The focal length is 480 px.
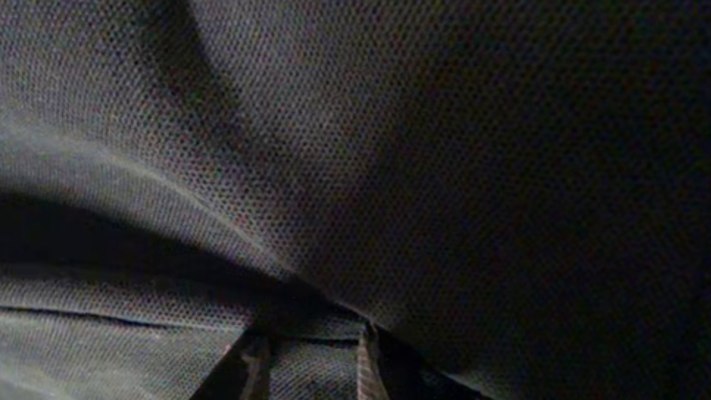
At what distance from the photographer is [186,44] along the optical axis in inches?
2.90

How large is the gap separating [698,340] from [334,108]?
0.063m

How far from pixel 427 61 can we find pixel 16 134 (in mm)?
86

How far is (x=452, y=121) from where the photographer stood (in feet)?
0.223

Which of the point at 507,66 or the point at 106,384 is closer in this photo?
the point at 507,66

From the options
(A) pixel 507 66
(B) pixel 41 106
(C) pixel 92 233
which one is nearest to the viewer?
(A) pixel 507 66

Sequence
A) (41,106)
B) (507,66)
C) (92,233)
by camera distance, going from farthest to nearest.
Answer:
(92,233), (41,106), (507,66)

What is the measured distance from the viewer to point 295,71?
7.0cm

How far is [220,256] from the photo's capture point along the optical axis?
98 mm

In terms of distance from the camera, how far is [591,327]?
7.8 centimetres

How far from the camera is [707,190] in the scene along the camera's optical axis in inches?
2.56

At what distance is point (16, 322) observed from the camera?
0.113 metres

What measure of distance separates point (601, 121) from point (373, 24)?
0.032 meters

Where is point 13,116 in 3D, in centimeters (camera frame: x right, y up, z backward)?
(-6.8, 1.7, -8.9)

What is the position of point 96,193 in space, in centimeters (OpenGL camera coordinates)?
(-5.8, 0.1, -10.2)

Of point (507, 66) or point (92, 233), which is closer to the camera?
point (507, 66)

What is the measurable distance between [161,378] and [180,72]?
0.078 metres

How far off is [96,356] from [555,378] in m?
0.102

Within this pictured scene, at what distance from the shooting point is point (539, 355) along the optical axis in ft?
0.265

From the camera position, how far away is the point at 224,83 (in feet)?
0.246

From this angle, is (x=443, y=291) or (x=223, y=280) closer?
(x=443, y=291)

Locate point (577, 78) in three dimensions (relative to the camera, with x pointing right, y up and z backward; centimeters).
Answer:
(2.8, 1.5, -6.2)

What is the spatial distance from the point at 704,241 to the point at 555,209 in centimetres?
1.9
